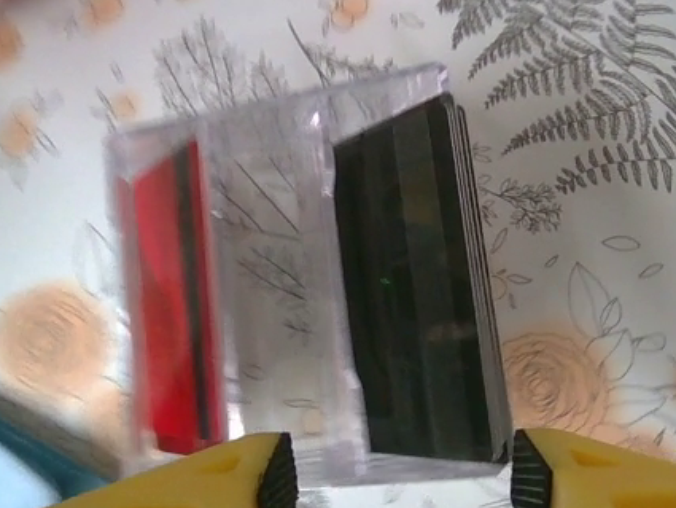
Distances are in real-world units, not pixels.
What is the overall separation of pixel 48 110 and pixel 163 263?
92 mm

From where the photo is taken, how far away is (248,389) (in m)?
0.22

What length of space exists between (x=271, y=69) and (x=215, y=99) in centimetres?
2.3

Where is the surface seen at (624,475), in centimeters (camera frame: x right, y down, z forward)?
(3.4, 2.6, 7.2)

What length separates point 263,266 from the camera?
0.22m

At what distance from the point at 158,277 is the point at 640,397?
16.0 centimetres

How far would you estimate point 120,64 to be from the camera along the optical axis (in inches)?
9.33

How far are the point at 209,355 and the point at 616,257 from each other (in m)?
0.14

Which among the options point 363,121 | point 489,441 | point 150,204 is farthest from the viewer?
point 150,204

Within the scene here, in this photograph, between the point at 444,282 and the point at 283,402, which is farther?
the point at 283,402

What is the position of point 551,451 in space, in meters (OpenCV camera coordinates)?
(0.028, 0.026, 0.080)

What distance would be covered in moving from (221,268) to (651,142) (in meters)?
0.15

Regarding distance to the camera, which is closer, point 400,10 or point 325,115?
point 325,115

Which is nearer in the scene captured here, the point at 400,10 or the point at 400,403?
the point at 400,403

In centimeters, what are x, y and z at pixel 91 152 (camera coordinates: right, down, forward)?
(-9.0, -3.8, 23.5)

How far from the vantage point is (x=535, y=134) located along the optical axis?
213 millimetres

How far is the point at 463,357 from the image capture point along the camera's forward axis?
144 millimetres

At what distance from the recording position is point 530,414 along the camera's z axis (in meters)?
0.20

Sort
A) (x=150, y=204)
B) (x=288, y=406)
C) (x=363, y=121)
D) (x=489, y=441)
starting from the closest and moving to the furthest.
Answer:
(x=489, y=441), (x=363, y=121), (x=150, y=204), (x=288, y=406)

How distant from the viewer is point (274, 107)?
178mm

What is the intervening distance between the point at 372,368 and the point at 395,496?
71 mm

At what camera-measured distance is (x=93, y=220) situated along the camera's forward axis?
23.3 centimetres

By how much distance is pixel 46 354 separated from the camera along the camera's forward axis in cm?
23.0
